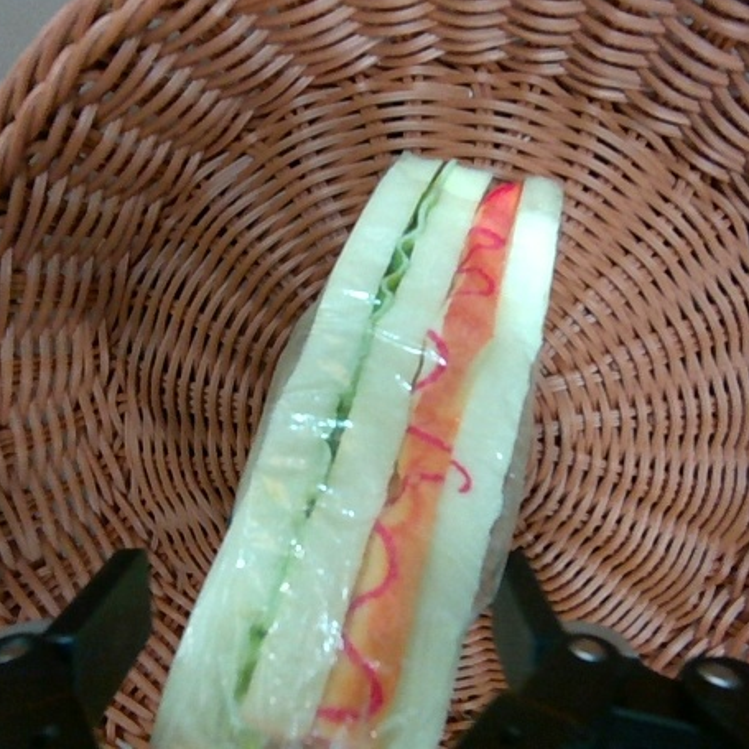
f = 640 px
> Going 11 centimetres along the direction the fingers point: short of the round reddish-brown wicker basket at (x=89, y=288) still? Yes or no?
no
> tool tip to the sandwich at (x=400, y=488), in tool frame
1.7 centimetres right, then 3.4 centimetres up, then 3.4 centimetres back
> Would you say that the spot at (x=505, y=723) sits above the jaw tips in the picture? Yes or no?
no
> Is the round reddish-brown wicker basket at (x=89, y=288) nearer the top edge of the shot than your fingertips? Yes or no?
yes
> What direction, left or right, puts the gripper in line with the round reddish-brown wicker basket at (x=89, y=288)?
left
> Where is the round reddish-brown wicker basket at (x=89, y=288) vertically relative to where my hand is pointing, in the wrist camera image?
6.9 centimetres up
